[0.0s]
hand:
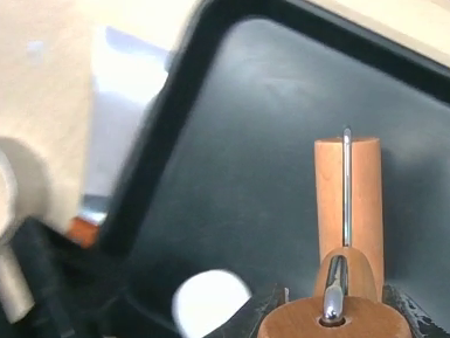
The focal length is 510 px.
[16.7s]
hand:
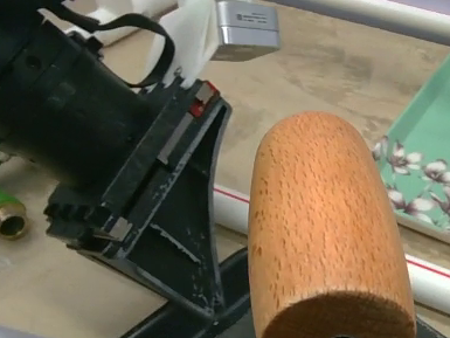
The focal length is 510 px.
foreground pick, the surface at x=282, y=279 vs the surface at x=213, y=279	surface at x=282, y=279
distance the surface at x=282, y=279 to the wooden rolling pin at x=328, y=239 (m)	0.010
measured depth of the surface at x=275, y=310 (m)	0.079
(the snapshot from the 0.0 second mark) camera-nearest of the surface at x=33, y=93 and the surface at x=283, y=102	surface at x=283, y=102
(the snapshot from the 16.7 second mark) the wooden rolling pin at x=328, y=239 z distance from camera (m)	0.083
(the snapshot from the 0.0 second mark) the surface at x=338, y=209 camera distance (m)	0.216
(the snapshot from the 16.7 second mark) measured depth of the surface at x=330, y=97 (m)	0.481
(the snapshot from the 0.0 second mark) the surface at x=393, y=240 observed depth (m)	0.295
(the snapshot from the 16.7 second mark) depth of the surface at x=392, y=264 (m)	0.082
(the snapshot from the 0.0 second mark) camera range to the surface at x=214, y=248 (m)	0.340
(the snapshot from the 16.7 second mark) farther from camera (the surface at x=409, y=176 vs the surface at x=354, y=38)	surface at x=354, y=38
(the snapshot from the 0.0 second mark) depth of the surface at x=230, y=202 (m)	0.335
